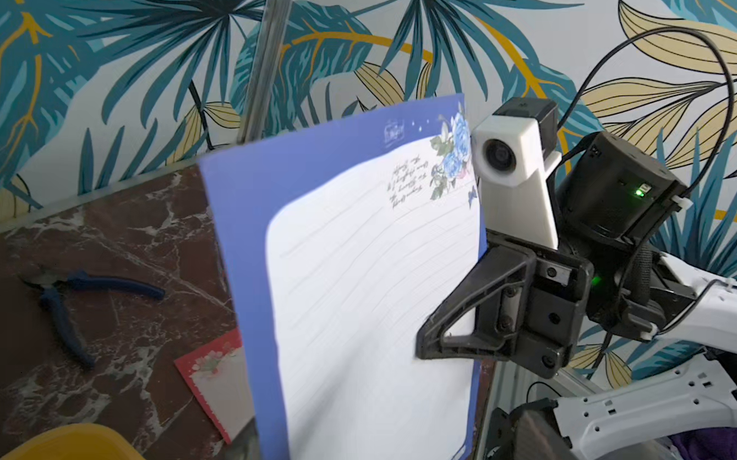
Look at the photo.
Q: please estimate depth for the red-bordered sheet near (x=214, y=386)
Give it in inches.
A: 19.5 in.
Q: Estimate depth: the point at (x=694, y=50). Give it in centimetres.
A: 48.9 cm.
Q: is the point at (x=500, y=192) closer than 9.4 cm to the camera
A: No.
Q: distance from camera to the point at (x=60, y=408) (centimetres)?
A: 42.5 cm.
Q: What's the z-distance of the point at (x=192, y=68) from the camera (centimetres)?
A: 69.0 cm.
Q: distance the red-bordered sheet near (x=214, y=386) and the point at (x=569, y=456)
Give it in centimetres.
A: 50.4 cm.
